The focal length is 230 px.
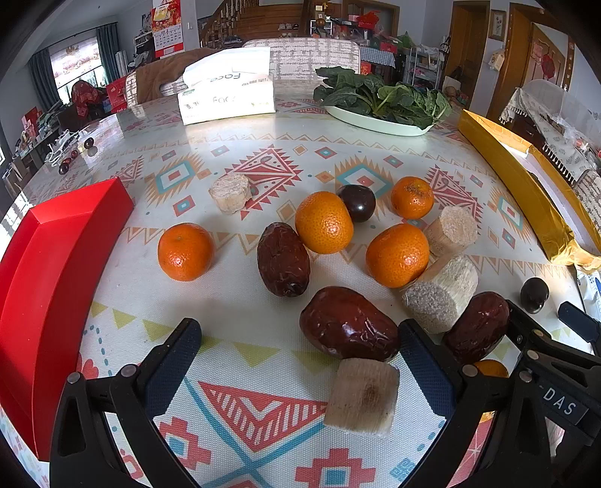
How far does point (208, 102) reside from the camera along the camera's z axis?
25.1cm

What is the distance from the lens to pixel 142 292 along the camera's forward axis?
12.3cm

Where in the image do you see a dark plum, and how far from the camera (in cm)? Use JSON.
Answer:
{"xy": [357, 203], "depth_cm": 14.1}

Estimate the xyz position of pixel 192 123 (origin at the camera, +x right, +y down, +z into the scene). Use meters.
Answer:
(-0.158, -0.191, 0.274)

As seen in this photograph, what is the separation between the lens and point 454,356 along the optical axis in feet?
0.290

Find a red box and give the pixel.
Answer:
(49, 270)

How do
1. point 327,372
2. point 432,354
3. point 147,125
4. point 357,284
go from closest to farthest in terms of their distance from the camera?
point 432,354
point 327,372
point 357,284
point 147,125

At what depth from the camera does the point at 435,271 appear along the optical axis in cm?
9.6

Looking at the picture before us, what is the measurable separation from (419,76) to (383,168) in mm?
3870

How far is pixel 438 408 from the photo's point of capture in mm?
59

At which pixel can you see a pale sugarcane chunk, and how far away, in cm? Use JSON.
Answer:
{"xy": [363, 396], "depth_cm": 7.3}

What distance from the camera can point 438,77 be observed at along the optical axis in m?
2.273

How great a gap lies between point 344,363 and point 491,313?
0.082 metres

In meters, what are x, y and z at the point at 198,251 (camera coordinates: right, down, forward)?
(-0.054, -0.001, 0.115)

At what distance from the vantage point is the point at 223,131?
0.833ft

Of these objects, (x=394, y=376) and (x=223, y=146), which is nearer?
(x=394, y=376)

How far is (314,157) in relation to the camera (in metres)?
0.209

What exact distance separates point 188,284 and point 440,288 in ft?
0.446

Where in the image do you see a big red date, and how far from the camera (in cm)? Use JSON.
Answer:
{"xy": [348, 325], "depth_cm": 8.7}

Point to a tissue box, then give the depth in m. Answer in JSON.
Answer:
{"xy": [225, 100], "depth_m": 0.253}

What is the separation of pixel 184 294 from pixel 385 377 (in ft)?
0.378

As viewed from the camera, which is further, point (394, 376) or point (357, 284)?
point (357, 284)
